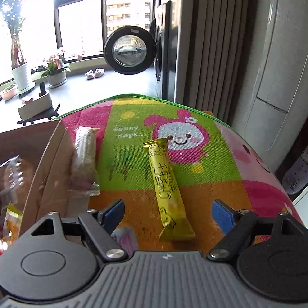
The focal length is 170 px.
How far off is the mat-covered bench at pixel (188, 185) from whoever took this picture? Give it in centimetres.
About 20.8 centimetres.
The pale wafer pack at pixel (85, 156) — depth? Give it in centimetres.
About 22.1 centimetres.
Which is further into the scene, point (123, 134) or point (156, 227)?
Point (123, 134).
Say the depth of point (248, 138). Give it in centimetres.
About 69.0 centimetres.
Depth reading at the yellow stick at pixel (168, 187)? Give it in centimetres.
About 18.6 centimetres.
